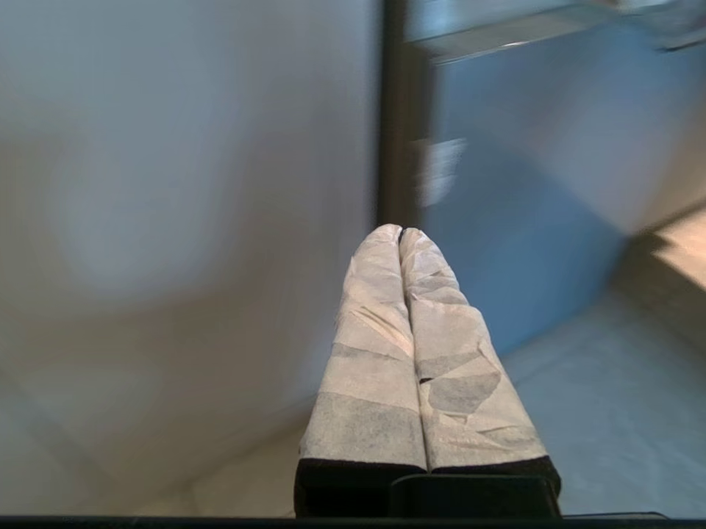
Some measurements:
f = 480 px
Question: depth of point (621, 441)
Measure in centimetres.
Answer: About 100.8 cm

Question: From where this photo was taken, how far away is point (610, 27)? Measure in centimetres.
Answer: About 57.6 cm

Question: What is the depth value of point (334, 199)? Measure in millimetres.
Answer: About 627 mm

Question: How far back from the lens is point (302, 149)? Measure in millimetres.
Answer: About 548 mm

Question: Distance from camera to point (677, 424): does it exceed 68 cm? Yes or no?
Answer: Yes

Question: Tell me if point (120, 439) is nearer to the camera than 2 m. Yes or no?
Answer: Yes

